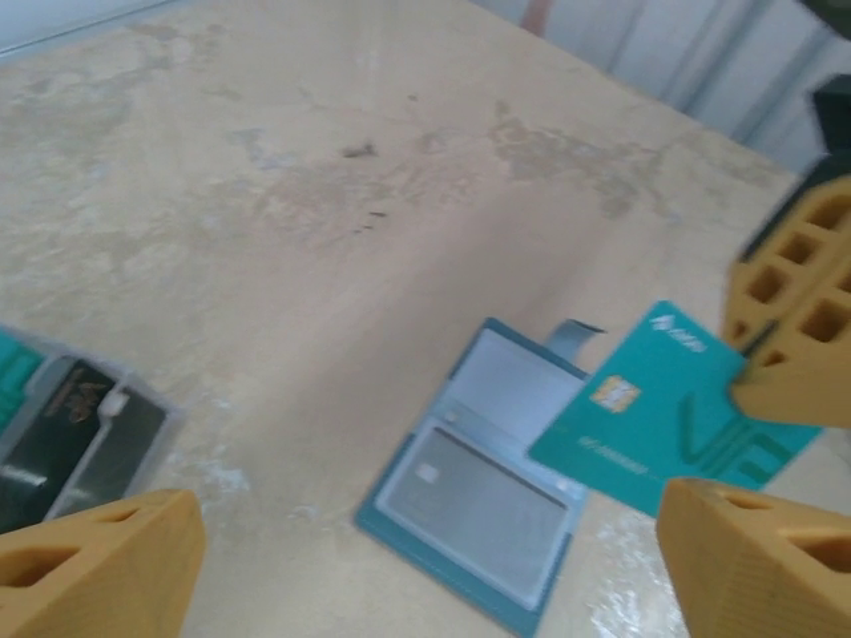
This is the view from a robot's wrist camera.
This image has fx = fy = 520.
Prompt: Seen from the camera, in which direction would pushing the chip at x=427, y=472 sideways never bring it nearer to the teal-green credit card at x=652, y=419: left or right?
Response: left

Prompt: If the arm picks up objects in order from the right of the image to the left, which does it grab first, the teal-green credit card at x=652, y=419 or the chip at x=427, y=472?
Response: the teal-green credit card

